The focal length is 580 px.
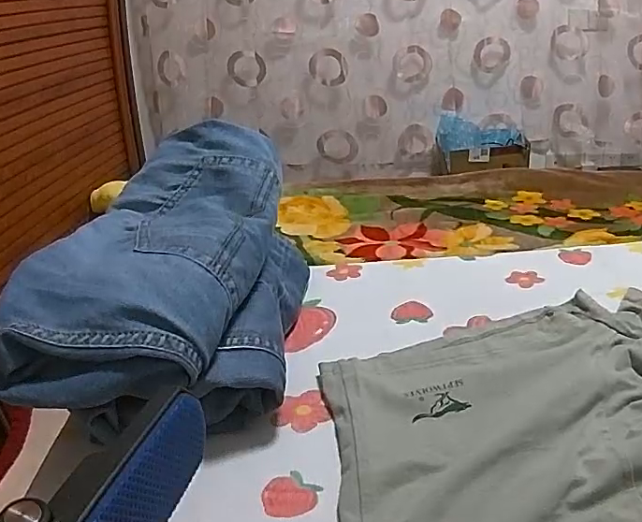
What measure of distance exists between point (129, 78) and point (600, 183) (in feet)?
4.092

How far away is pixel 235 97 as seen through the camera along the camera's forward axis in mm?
2184

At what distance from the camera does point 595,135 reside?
2.029 metres

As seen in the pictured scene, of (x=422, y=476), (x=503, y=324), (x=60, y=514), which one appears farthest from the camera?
(x=503, y=324)

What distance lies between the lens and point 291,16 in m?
2.025

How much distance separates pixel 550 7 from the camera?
187.9cm

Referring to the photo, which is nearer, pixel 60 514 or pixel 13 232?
pixel 60 514

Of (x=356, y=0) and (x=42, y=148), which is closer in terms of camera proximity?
(x=42, y=148)

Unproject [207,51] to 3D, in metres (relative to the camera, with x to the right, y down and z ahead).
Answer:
(-0.465, -0.791, 2.117)

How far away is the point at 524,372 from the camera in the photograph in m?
0.373

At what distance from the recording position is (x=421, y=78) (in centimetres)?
206.9

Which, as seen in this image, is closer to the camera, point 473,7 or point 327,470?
point 327,470

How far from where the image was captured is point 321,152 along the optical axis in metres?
2.235

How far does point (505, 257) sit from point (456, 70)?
168.9cm

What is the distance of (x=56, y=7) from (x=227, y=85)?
1.221 m

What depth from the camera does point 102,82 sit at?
117.9cm

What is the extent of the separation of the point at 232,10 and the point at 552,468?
2.097 metres

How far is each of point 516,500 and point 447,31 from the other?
1997 mm

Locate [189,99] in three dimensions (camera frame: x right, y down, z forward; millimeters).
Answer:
(-539, -625, 2206)

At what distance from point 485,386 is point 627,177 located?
4.423 ft

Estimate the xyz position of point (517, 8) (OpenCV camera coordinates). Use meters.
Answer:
(0.698, -0.939, 1.908)

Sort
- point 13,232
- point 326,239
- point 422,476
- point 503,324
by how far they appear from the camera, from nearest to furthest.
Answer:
1. point 422,476
2. point 503,324
3. point 13,232
4. point 326,239

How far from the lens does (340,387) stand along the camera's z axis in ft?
1.268
